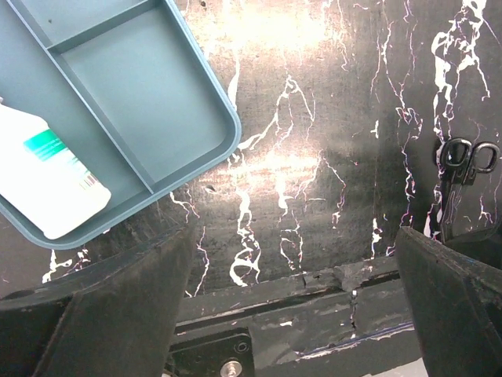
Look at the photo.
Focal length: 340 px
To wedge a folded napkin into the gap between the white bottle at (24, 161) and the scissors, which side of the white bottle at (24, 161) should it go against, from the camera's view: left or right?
Right.
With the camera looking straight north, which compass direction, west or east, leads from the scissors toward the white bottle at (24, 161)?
West.
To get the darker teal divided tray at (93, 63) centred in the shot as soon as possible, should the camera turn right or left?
Left.
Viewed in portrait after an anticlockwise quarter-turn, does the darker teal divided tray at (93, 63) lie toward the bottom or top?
Bottom.
